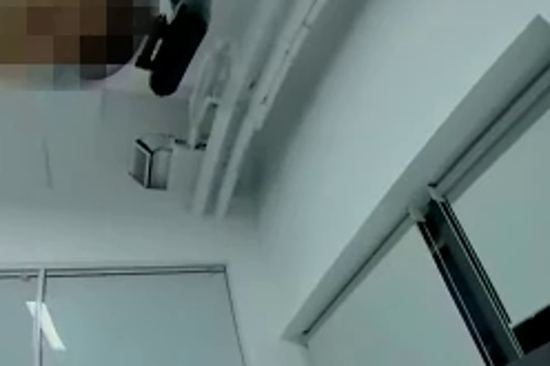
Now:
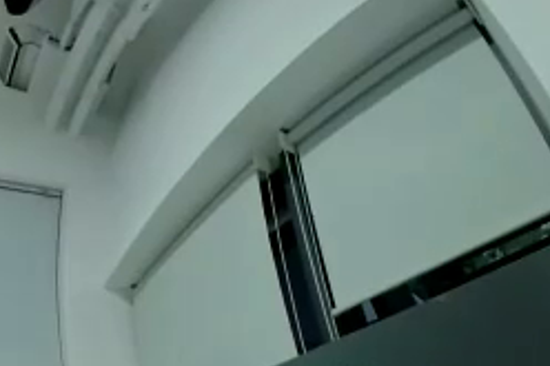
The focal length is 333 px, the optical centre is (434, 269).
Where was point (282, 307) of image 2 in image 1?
[466, 330]
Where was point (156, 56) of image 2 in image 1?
[278, 137]
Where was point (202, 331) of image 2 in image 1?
[387, 360]
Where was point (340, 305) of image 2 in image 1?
[515, 319]
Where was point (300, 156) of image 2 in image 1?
[451, 203]
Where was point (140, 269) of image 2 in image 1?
[312, 317]
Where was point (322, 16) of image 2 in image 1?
[448, 88]
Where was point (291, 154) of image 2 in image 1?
[442, 202]
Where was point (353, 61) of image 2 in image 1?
[481, 118]
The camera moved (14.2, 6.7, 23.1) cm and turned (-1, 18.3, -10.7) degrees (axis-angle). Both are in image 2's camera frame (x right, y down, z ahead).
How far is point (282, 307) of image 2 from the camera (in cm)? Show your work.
Same point in image 1: (466, 330)
Lens distortion: too large to triangulate
Depth by eye ≈ 94.6 cm
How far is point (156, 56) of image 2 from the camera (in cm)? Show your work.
Same point in image 1: (278, 137)
Lens distortion: too large to triangulate
Depth by eye ≈ 139.7 cm
